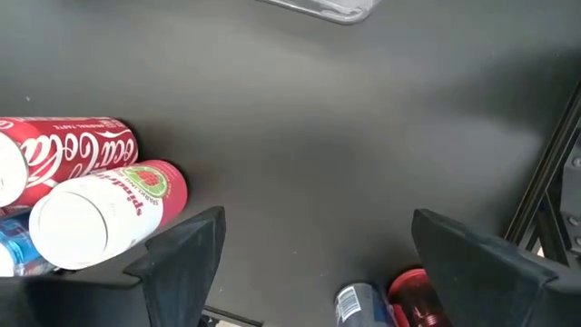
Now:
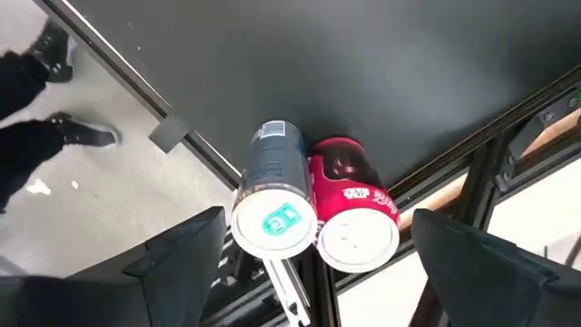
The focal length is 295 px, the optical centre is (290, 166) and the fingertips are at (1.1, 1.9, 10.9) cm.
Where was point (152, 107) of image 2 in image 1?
[249, 326]
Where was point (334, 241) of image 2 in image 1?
out of view
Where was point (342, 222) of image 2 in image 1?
out of view
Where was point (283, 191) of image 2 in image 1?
out of view
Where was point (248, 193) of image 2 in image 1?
out of view
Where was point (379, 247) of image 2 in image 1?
out of view
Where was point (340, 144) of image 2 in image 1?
[410, 284]
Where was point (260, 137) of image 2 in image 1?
[342, 319]
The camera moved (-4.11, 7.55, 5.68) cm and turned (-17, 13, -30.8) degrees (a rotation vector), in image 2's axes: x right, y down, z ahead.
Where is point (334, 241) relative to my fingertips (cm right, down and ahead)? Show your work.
In image 1: out of view, so can't triangulate
Depth by eye: about 18.5 cm
Right of the camera = (x - centre x) * depth / focal length = (334 - 290) * 18.5 / 295 = 2.8 cm
Down from the camera = (y - centre y) * depth / focal length = (241 - 166) * 18.5 / 295 = 4.7 cm
From the fingertips = (right, down, depth) - fingertips = (2.8, 4.7, 18.5) - (1.1, 1.9, 10.9) = (1.7, 2.8, 7.6) cm
Would the fingertips close on that exact spot? no
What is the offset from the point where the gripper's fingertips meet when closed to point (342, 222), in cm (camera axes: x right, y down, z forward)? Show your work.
In image 1: out of view, so can't triangulate
Depth by eye: about 18.0 cm
Right of the camera = (x - centre x) * depth / focal length = (342 - 290) * 18.0 / 295 = 3.2 cm
Down from the camera = (y - centre y) * depth / focal length = (222 - 166) * 18.0 / 295 = 3.4 cm
From the fingertips = (right, down, depth) - fingertips = (3.2, 3.4, 18.0) - (1.1, 1.9, 10.9) = (2.1, 1.5, 7.1) cm
Would the fingertips close on that exact spot? no
